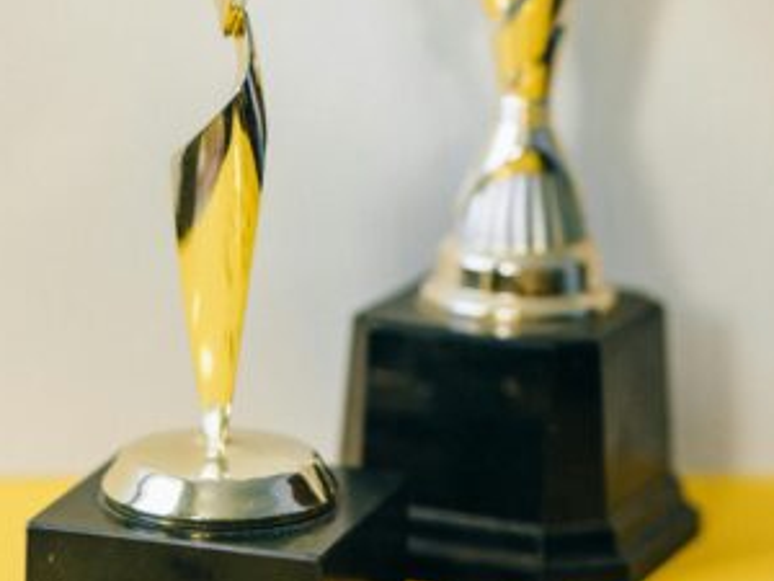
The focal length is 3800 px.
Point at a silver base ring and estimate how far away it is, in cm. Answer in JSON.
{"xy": [215, 484], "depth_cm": 80.4}
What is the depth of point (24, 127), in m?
0.939
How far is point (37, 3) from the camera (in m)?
0.937
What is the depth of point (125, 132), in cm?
94.1
